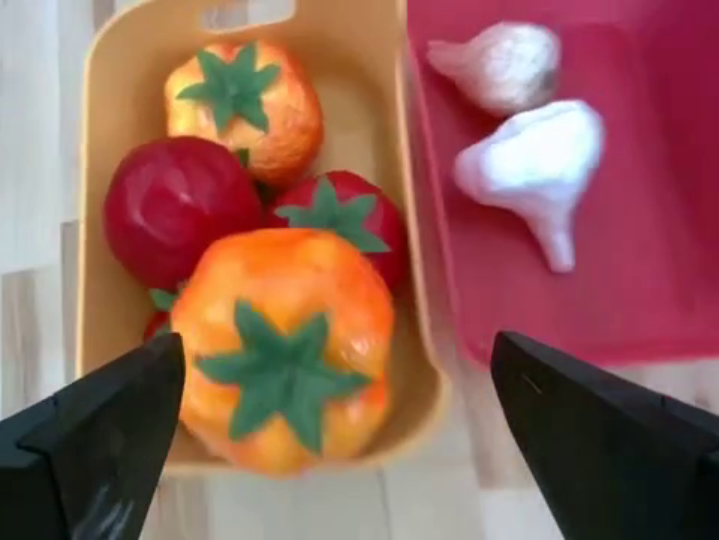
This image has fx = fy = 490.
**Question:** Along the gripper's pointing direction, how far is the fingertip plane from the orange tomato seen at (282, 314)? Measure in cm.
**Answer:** About 2.6 cm.

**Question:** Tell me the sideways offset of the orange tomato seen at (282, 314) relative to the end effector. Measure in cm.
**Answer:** Maybe 1.4 cm left.

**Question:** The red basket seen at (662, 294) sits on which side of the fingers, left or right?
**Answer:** Right, as far as I can tell.

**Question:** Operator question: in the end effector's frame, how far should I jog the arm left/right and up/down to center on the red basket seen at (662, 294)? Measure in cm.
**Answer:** Shift 15.8 cm right and 3.1 cm down.

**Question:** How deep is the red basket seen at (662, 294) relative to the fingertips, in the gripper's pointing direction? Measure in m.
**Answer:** About 0.108 m.

